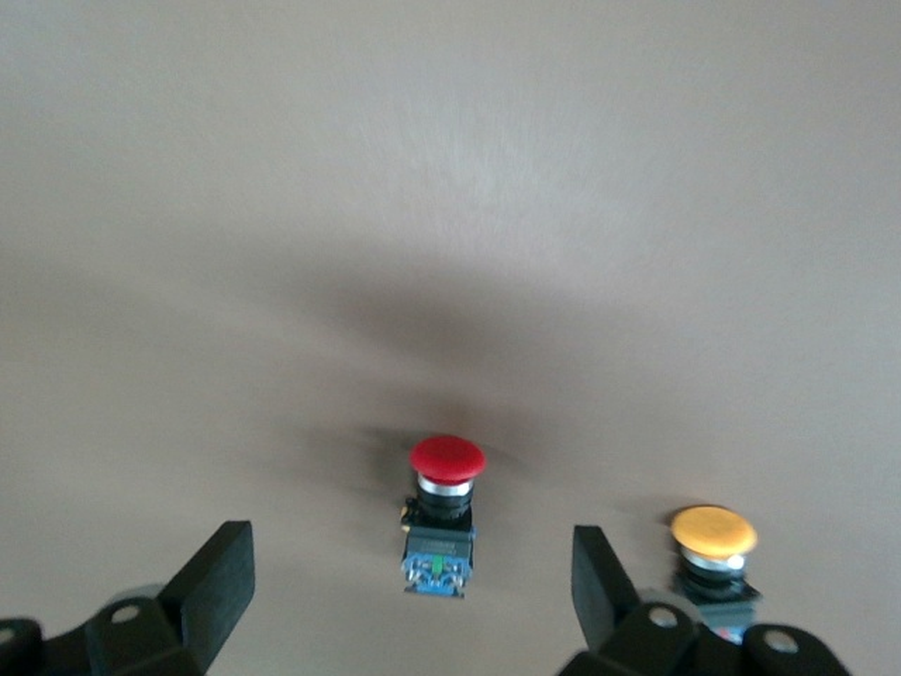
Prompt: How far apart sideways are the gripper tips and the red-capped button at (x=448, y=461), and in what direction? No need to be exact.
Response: The lateral move that lines the hand up with the red-capped button at (x=448, y=461) is 1 centimeter to the right.

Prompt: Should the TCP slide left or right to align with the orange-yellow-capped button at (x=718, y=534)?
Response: For alignment with the orange-yellow-capped button at (x=718, y=534), the direction of travel is right.

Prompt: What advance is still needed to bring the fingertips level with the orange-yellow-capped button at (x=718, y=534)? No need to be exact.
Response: In the pointing direction, the distance still to close between the jaws and the orange-yellow-capped button at (x=718, y=534) is 11 centimeters.

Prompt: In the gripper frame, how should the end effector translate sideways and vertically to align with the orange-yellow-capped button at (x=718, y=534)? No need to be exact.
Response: To center the orange-yellow-capped button at (x=718, y=534) on the tool axis, the gripper moves 15 centimeters right and 5 centimeters down.

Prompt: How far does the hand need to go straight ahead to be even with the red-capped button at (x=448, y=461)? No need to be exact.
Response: The forward distance from the fingertips along the approach axis to the red-capped button at (x=448, y=461) is 11 centimeters.

